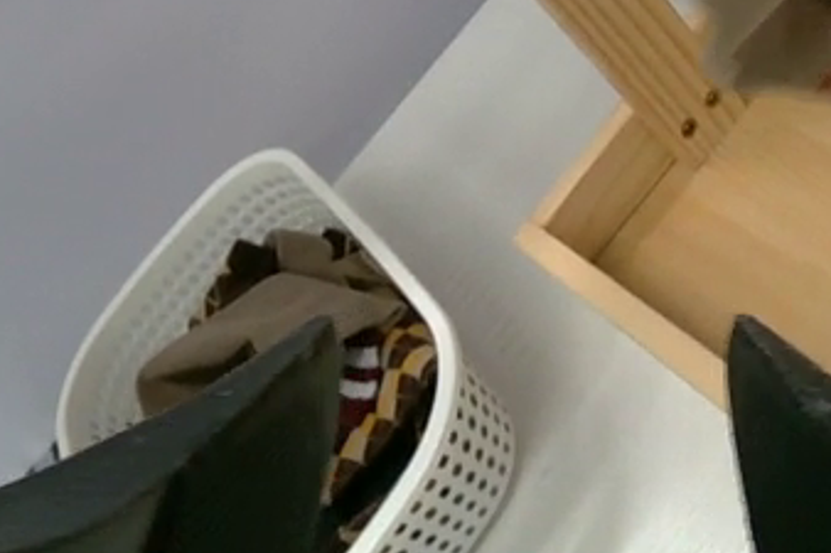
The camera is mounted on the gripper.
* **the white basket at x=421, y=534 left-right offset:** 0.06 m to the left
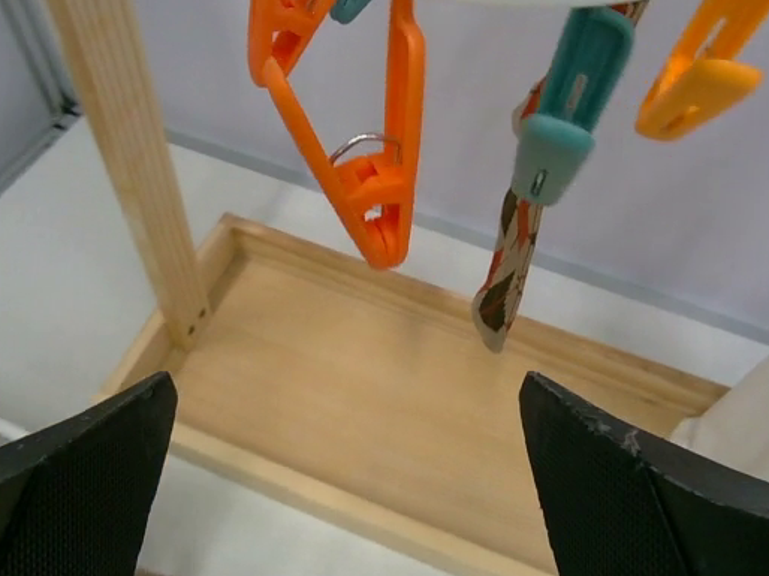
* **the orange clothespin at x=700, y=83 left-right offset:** 0.08 m to the right
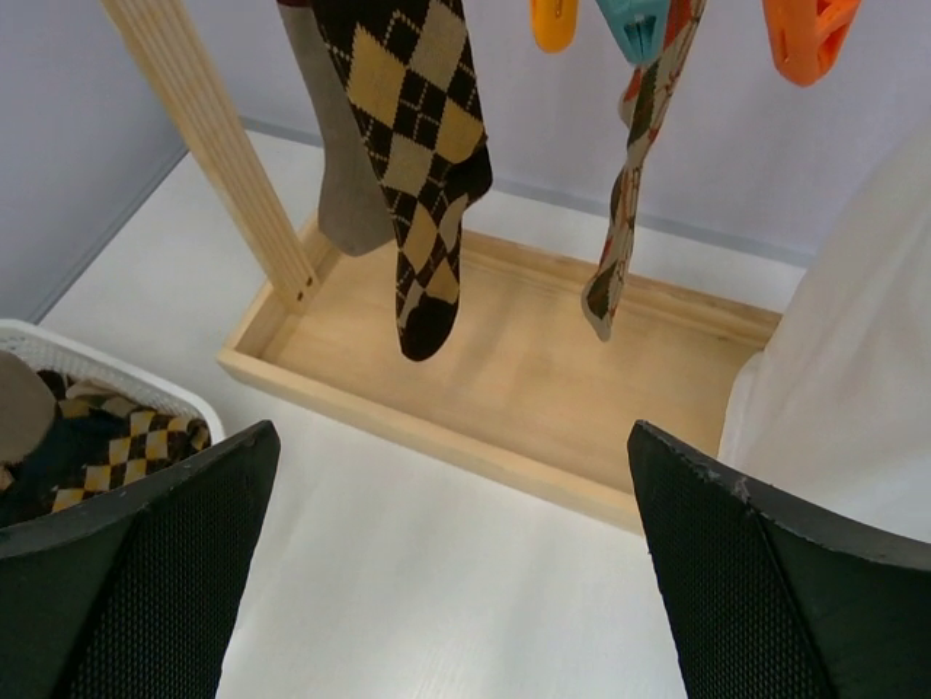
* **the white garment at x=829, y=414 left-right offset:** 0.25 m to the right
